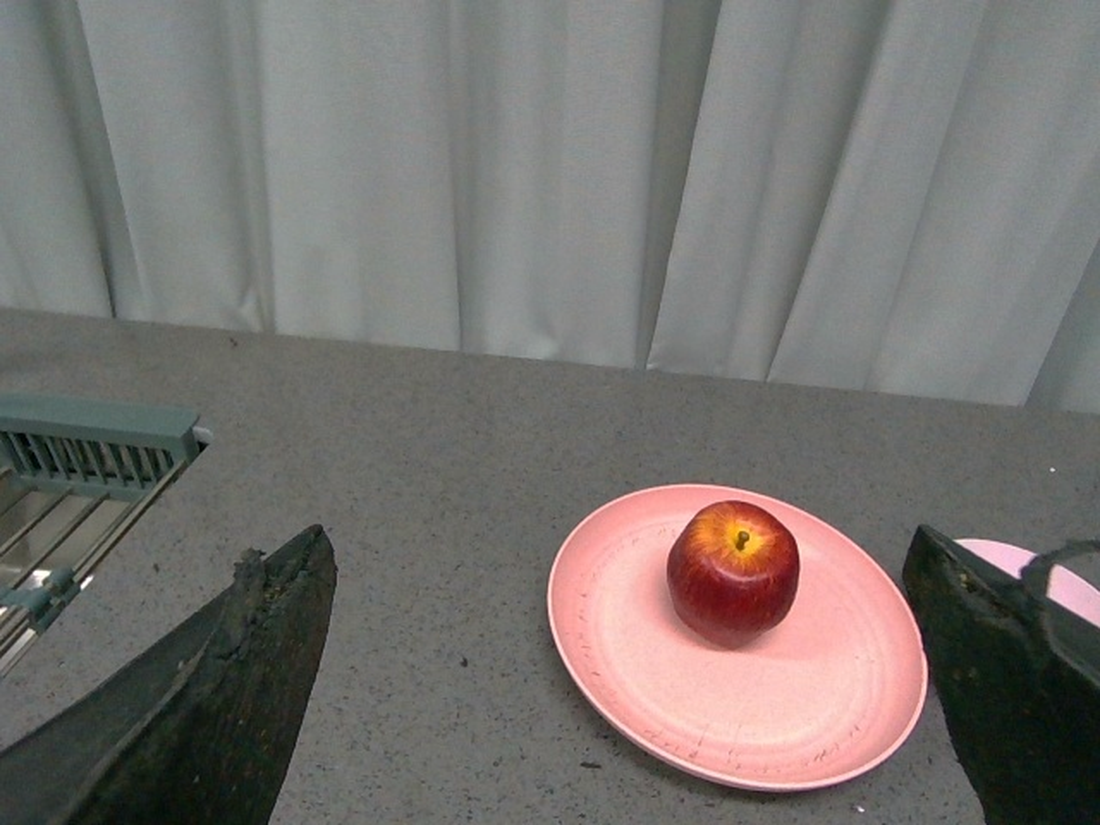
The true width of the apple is 3.3 inches.
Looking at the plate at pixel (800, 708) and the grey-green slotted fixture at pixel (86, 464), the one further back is the grey-green slotted fixture.
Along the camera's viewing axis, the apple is 15.7 inches out.
